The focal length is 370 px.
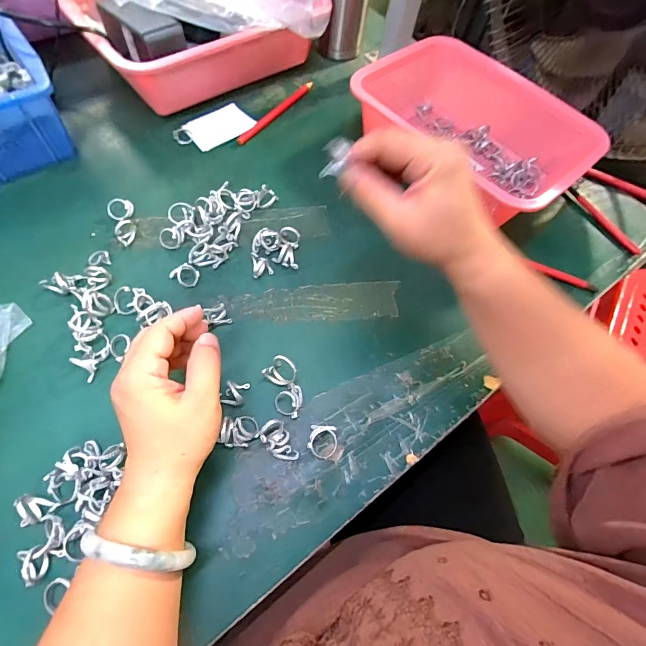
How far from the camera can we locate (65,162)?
438 millimetres

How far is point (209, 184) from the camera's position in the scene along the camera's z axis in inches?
17.35

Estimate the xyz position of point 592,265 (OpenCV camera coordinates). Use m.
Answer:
(0.304, -0.065, 0.423)

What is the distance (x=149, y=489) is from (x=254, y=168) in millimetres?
372

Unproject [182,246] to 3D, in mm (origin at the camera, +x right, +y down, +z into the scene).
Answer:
(-150, -81, 398)

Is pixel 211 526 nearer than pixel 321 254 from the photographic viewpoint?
Yes

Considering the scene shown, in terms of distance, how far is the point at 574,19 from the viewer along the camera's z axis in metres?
0.452

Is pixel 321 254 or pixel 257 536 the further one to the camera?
pixel 321 254

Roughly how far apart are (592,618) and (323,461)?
0.186 meters

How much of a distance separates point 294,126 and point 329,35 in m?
0.178

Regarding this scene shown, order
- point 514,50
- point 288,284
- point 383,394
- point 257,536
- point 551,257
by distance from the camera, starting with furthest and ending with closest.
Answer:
point 514,50, point 551,257, point 288,284, point 383,394, point 257,536

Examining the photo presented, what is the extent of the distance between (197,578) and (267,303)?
233 mm

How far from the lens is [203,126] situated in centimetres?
48.1

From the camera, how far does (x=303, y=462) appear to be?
310 millimetres

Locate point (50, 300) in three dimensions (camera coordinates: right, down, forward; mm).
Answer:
(-260, -21, 357)

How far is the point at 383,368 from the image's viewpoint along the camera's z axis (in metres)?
0.356

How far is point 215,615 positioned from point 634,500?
11.34 inches

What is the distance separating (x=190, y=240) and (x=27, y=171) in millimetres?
210

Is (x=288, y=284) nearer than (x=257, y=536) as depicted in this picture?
No

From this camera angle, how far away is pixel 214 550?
27.7cm

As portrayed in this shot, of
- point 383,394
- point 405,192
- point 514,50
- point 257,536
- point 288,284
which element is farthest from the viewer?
point 514,50

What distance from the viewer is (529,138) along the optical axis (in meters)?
0.484

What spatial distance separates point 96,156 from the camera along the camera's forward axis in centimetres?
44.8
